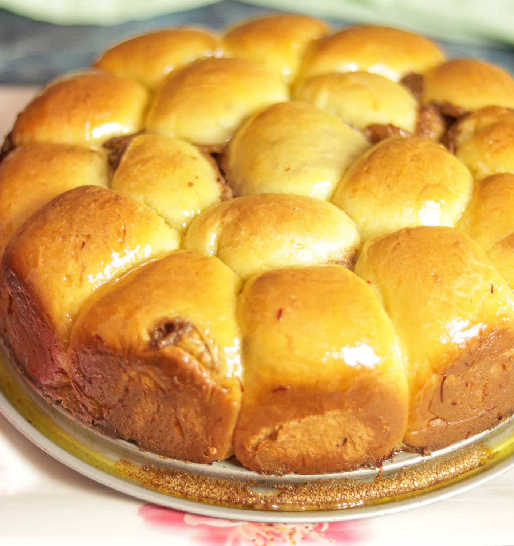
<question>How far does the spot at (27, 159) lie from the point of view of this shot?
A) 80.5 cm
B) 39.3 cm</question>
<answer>B</answer>
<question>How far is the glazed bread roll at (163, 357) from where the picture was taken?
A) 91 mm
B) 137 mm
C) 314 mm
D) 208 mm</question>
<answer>C</answer>
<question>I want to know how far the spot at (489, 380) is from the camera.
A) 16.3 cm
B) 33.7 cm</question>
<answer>B</answer>
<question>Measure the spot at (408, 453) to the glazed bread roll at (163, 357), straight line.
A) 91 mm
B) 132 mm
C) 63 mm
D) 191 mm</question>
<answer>A</answer>
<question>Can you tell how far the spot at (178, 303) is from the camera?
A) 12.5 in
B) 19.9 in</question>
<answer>A</answer>
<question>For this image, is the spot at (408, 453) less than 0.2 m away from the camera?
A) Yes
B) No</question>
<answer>B</answer>
